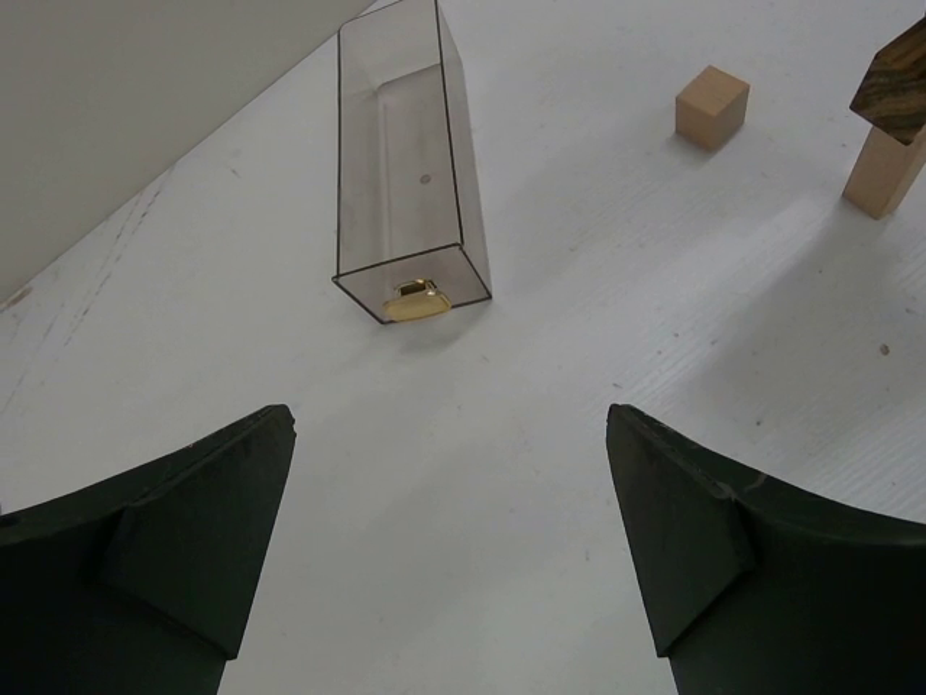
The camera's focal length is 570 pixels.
Input: How much more forward travel do the fingers need to be level with the dark block at column 897, row 77, in centimetres? Answer in a sentence.
Output: Depth-wise, along the approach, the dark block at column 897, row 77 lies in front of the fingers by 13.9 cm.
Input: In order to align with the upright tan block at column 881, row 171, should the arm translate left or right? Answer in a sentence.
Output: Compared with the jaws, the upright tan block at column 881, row 171 is off to the right.
Input: Give the along-axis distance from the fingertip plane to the upright tan block at column 881, row 171. [centimetres] Answer in a sentence.
Output: The upright tan block at column 881, row 171 lies ahead of the gripper tips, along the gripper axis, by 16.6 cm.
Input: How far forward must the end effector still travel before its fingertips come level with the brass latch at column 415, row 297, in centimetres? Answer in a sentence.
Output: The approach-axis offset between the TCP and the brass latch at column 415, row 297 is 15.2 cm.
